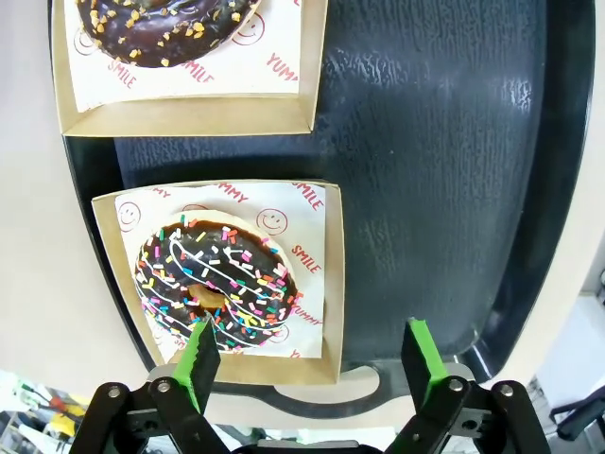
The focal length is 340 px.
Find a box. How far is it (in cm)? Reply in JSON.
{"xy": [263, 369], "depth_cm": 22.8}
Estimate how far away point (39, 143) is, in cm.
17.6
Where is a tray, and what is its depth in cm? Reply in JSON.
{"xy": [448, 134], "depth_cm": 16.8}
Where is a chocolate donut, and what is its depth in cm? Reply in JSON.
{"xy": [206, 251], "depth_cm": 16.7}
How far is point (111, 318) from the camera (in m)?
0.251
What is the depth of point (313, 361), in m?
0.230
